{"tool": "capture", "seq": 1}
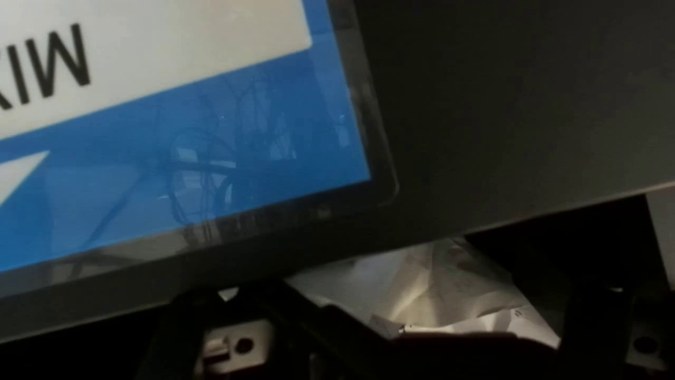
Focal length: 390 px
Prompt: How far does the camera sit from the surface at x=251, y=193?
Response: 11 cm

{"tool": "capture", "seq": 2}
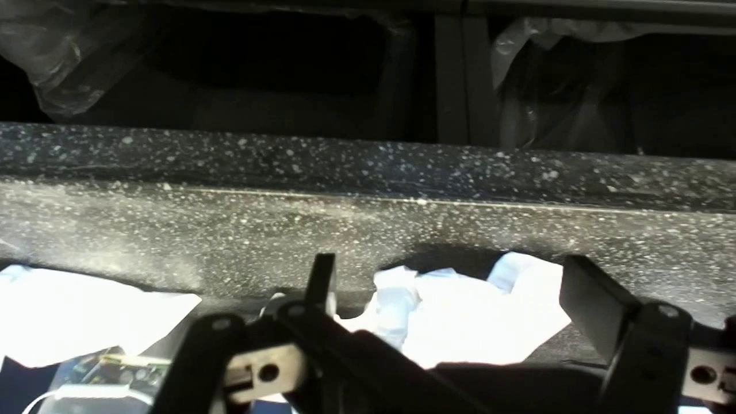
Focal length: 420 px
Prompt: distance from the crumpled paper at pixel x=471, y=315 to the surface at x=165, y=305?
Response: 26 cm

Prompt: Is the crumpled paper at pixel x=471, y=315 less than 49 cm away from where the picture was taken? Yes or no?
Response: yes

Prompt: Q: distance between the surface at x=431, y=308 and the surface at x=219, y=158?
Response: 14 cm

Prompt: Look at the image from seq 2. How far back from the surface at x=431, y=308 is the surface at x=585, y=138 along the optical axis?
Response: 47 cm

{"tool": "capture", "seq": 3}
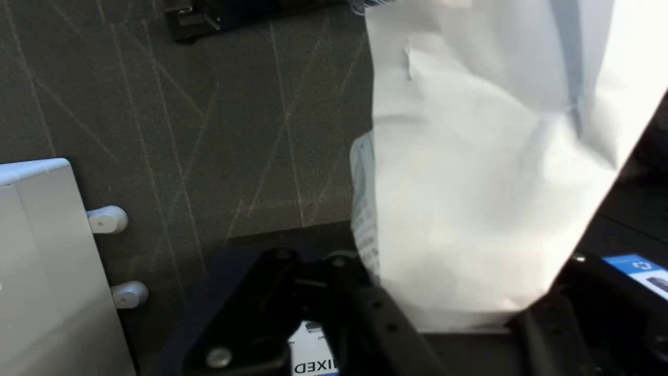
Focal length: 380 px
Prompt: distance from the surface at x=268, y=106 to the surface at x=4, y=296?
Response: 69 cm

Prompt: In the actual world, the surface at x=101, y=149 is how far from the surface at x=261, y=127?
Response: 43 cm

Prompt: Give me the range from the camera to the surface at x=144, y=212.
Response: 108 cm

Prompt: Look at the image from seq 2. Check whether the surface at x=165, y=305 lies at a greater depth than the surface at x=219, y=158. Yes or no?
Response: yes

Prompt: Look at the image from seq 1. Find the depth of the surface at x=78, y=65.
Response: 11 cm

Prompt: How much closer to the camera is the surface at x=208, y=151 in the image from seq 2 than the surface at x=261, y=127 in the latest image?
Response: 82 cm

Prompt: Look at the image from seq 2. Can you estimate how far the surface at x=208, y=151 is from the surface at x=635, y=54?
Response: 78 cm

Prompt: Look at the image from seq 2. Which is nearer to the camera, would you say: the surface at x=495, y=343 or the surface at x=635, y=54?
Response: the surface at x=495, y=343

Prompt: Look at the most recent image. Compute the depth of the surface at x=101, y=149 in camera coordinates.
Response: 103 cm

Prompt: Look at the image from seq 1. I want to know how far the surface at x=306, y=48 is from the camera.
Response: 11 cm

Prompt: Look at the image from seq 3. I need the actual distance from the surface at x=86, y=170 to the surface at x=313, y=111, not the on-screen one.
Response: 64 cm

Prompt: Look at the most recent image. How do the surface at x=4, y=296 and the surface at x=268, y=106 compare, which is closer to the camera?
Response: the surface at x=4, y=296

